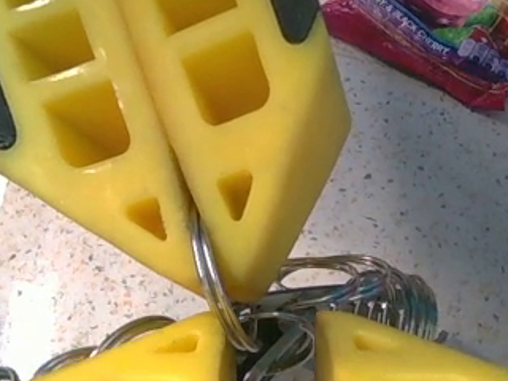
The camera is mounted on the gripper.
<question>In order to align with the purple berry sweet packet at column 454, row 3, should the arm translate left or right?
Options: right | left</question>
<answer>right</answer>
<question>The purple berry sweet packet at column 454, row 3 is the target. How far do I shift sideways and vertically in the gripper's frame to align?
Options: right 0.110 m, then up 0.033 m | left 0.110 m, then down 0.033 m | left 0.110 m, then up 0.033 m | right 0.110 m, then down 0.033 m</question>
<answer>right 0.110 m, then down 0.033 m</answer>
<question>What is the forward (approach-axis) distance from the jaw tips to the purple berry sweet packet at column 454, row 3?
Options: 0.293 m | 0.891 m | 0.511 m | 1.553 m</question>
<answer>0.293 m</answer>
